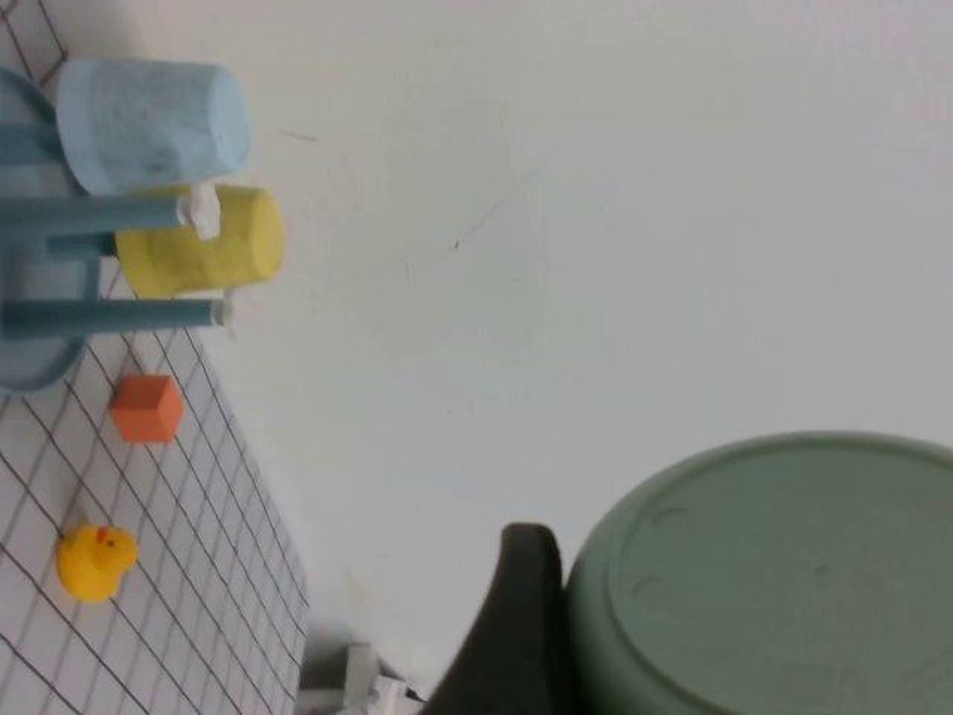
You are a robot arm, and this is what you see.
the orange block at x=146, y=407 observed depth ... 64.3 cm
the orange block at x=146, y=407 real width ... 5.2 cm
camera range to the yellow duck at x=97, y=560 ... 57.0 cm
